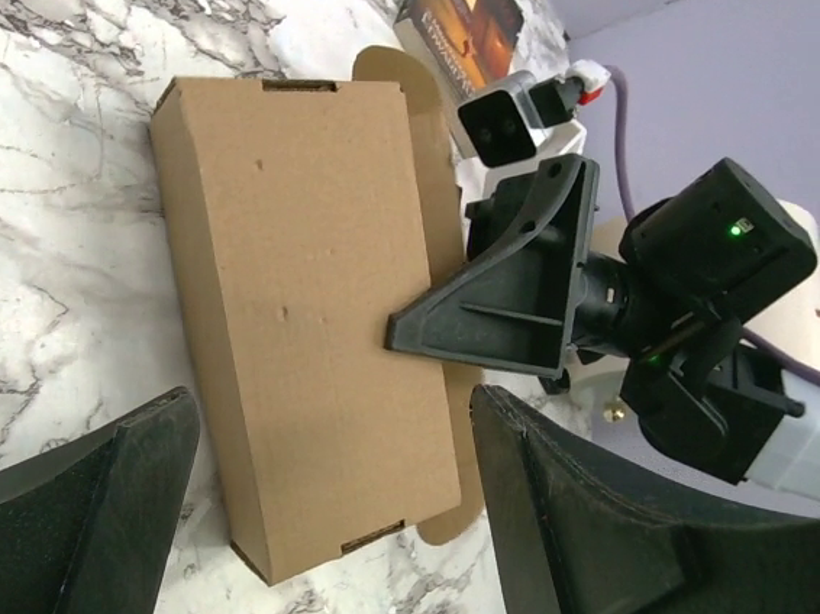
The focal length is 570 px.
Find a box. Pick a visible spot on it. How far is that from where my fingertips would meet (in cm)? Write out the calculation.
Where the fingertips would meet: at (334, 398), depth ~ 14.9 cm
Box: at (290, 183), depth ~ 21.1 cm
Forward = object depth - fingertip depth = 21.1 - 14.9 = 6.2 cm
Right of the fingertips ~ -1.9 cm
Down from the fingertips ~ -7.2 cm
Distance = sqrt(forward**2 + right**2 + down**2) = sqrt(6.2**2 + (-1.9)**2 + (-7.2)**2) = 9.7 cm
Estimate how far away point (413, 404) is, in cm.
24.1
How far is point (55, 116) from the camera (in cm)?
20.0
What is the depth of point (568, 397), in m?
0.674
